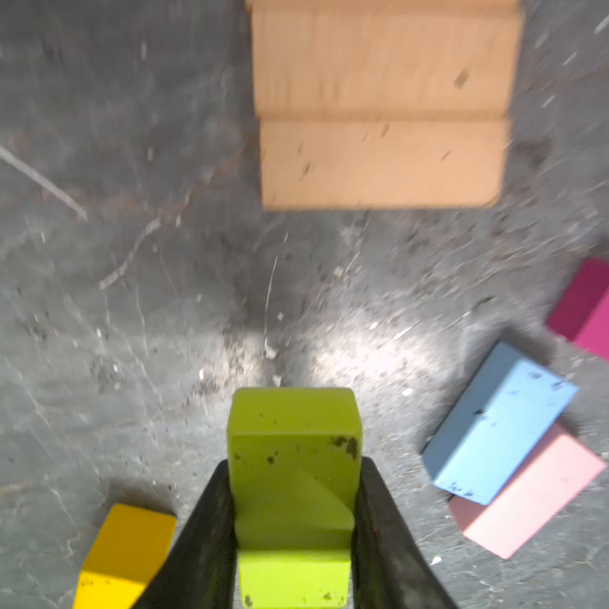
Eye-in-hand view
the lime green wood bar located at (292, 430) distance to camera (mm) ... 74
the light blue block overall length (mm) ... 60
